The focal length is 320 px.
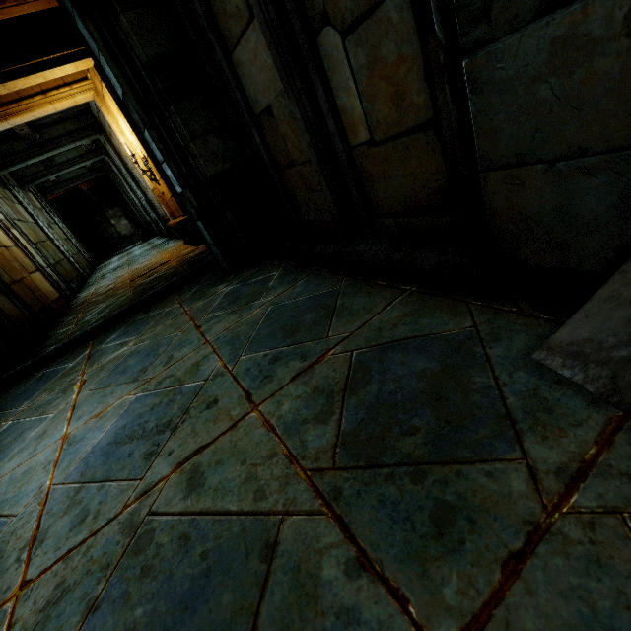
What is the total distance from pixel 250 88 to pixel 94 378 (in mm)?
2447

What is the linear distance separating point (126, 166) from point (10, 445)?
409 inches

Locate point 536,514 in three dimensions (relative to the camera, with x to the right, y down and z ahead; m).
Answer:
(0.46, 0.42, 0.66)

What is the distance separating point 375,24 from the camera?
51.1 inches

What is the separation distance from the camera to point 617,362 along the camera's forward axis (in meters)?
0.80

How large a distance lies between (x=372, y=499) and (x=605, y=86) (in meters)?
1.16

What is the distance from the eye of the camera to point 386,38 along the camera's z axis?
129cm

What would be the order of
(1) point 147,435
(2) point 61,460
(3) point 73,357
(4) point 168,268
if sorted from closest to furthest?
(1) point 147,435
(2) point 61,460
(3) point 73,357
(4) point 168,268

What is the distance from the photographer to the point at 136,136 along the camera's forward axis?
20.4ft

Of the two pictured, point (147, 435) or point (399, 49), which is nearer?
point (399, 49)

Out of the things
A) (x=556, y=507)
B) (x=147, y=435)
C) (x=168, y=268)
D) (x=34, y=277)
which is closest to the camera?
(x=556, y=507)

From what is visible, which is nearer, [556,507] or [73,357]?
[556,507]

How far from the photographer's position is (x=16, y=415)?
2424 mm

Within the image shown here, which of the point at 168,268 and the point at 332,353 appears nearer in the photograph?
the point at 332,353

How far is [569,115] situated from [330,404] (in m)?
1.10

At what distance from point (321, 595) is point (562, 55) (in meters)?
1.39

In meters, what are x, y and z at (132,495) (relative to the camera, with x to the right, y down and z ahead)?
(-0.69, 0.68, 1.19)

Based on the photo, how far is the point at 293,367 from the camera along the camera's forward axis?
1.47 meters

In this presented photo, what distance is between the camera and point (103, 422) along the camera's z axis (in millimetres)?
1769

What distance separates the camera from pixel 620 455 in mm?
689

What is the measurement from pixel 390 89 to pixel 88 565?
214cm

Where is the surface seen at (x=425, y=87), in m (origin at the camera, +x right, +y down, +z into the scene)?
(0.45, -0.93, 1.28)

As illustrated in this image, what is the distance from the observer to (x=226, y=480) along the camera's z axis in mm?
1071
